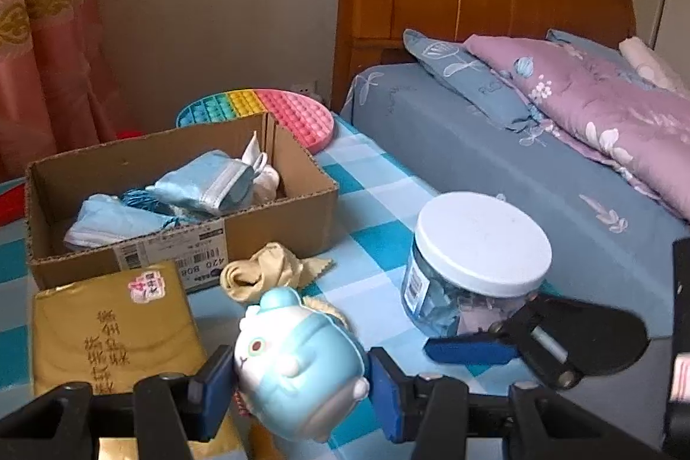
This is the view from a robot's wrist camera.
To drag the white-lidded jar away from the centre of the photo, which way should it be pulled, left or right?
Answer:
right
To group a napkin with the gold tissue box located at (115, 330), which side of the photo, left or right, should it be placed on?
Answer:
left
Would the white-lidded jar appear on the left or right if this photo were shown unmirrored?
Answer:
right
